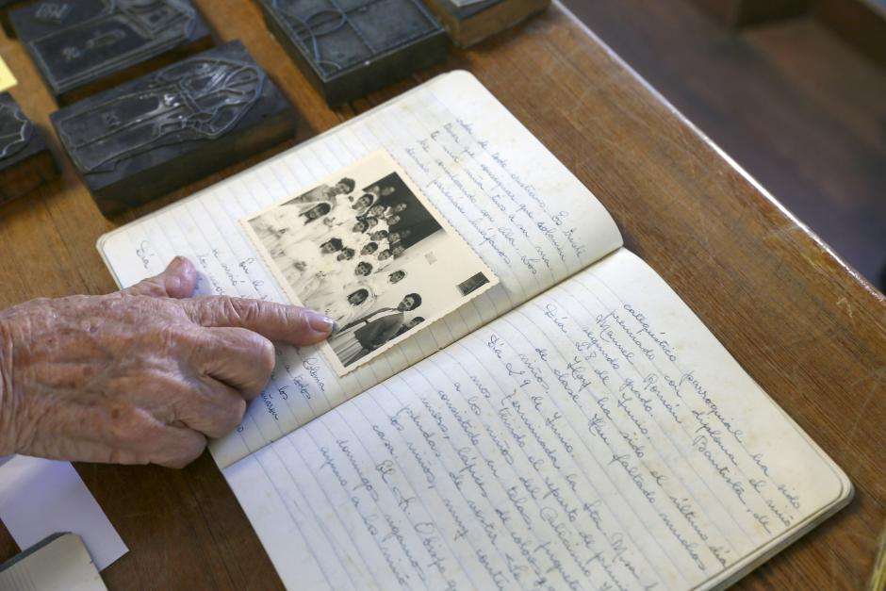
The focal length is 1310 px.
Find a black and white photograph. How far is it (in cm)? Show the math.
Location: (368, 257)
Endpoints: (254, 214), (467, 301)
Size in pixels = √((467 - 254)² + (301 - 214)²) = 230 px
Actual size ≈ 10.8 cm
Distance = focal length · actual size / size in pixels = 1310 · 10.8 / 230 = 61.5 cm
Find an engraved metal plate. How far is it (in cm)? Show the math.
Location: (161, 112)
Endpoints: (65, 146), (263, 74)
Size in pixels = √((263 - 65)² + (146 - 74)²) = 211 px
Actual size ≈ 10.5 cm
Distance = focal length · actual size / size in pixels = 1310 · 10.5 / 211 = 65.2 cm
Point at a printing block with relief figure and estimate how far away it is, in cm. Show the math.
Location: (173, 126)
Endpoints: (72, 160), (279, 90)
Size in pixels = √((279 - 72)² + (160 - 90)²) = 219 px
Actual size ≈ 10.9 cm
Distance = focal length · actual size / size in pixels = 1310 · 10.9 / 219 = 65.2 cm
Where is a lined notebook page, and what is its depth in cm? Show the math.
Location: (446, 170)
Endpoints: (122, 283), (570, 173)
Size in pixels = √((570 - 122)² + (283 - 173)²) = 461 px
Actual size ≈ 22.2 cm
Distance = focal length · actual size / size in pixels = 1310 · 22.2 / 461 = 63.1 cm
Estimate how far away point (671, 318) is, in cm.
58.9
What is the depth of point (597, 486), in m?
0.552
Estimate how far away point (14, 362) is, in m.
0.557
